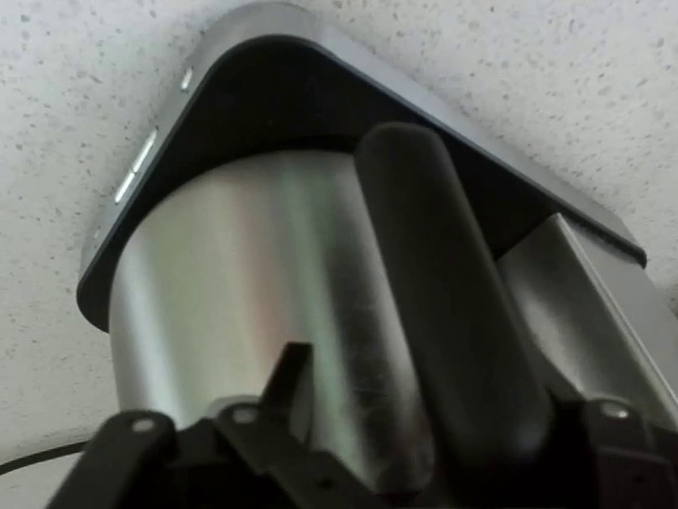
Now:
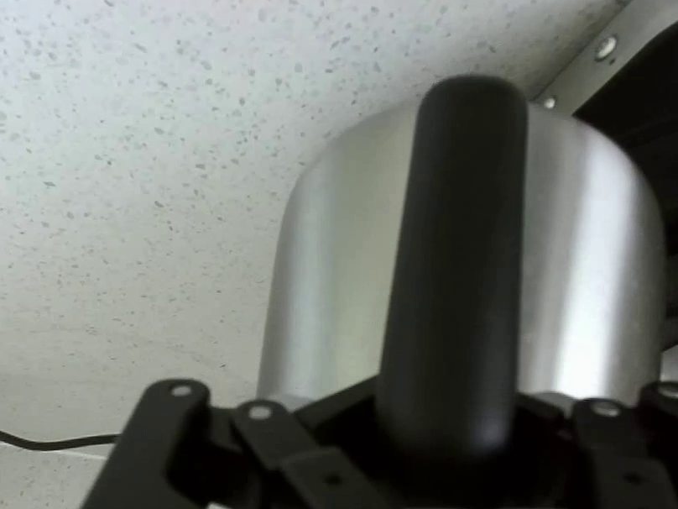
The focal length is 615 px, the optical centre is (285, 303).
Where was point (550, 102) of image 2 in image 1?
[154, 131]
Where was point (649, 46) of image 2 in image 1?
[208, 77]
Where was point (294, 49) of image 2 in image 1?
out of view
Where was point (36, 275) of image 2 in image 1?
out of view
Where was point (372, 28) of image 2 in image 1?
out of view
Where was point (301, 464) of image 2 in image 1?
on the gripper
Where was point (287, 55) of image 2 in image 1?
out of view
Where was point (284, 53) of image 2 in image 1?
out of view
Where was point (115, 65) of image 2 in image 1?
out of view
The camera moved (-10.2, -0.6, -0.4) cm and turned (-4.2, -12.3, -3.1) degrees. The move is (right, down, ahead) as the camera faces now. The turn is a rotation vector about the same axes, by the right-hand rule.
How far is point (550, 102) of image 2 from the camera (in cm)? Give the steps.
Match in image 1: (154, 131)
Lens distortion: small
Without the rotation = (154, 131) rotated by (4.2, 12.3, 3.1) degrees = (297, 82)
Parallax in x = 297 − 550 = -253 px
Pixels from centre = 297 − 285 = 12 px
Depth = (focal length × move right − pixels from centre × move ahead) ÷ parallax = (615 × (-10.2) − 12 × (-0.4)) ÷ (-253) = (-6273 − (-4.8)) ÷ (-253) = -6268.2 ÷ (-253) = 24.8 cm
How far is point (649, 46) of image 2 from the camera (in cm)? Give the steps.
Match in image 1: (208, 77)
Lens distortion: small
Without the rotation = (208, 77) rotated by (4.2, 12.3, 3.1) degrees = (354, 24)
Parallax in x = 354 − 649 = -295 px
Pixels from centre = 354 − 285 = 69 px
Depth = (focal length × move right − pixels from centre × move ahead) ÷ parallax = (615 × (-10.2) − 69 × (-0.4)) ÷ (-295) = (-6273 − (-27.6)) ÷ (-295) = -6245.4 ÷ (-295) = 21.2 cm
